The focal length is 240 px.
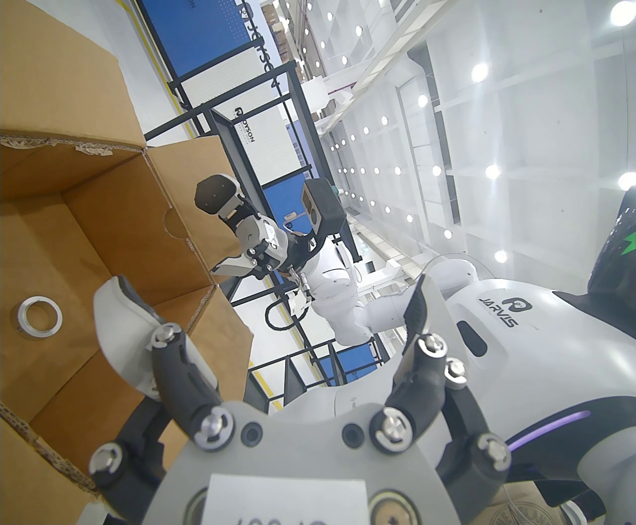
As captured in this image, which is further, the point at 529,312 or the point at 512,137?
the point at 512,137

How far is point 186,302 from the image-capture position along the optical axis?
1.220ft

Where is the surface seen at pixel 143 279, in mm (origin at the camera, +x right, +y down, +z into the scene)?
(-271, 21, 393)

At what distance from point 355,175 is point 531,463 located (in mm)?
6954

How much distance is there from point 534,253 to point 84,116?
561.6 centimetres

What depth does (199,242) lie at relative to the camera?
389 millimetres

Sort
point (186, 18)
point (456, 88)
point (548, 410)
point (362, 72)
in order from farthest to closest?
point (362, 72)
point (456, 88)
point (186, 18)
point (548, 410)

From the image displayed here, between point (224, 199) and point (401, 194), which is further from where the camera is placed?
point (401, 194)

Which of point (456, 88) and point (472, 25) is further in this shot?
point (456, 88)

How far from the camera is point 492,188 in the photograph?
4.153 meters

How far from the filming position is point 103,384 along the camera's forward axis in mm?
236

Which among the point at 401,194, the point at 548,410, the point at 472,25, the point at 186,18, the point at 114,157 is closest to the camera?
the point at 548,410

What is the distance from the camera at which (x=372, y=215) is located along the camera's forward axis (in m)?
6.780

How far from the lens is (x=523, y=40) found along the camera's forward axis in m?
2.898

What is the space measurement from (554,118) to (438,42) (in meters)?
2.316

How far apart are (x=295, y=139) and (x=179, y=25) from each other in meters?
1.652

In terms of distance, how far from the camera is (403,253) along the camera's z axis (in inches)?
247.44

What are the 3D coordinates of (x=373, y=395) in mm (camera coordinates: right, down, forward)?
(118, 219, 399)

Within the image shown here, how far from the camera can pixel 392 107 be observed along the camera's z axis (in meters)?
5.036

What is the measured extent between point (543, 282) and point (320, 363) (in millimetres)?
4157

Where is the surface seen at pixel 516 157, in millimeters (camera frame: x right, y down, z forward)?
(3507, -1806, 3709)

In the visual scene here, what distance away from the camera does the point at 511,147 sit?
372.4 cm

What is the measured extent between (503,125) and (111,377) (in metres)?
5.490
